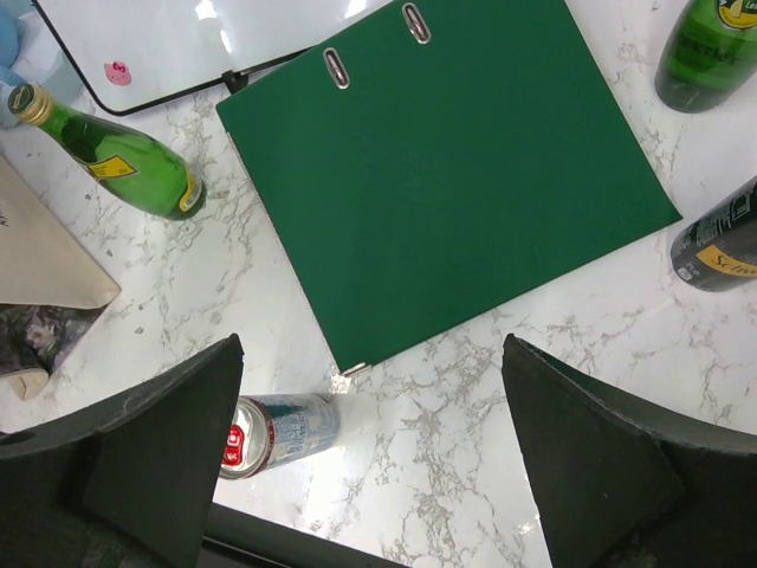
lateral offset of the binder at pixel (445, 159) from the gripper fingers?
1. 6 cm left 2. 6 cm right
2
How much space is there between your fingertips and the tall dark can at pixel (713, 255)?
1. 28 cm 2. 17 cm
1
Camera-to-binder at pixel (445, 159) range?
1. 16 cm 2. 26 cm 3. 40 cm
3
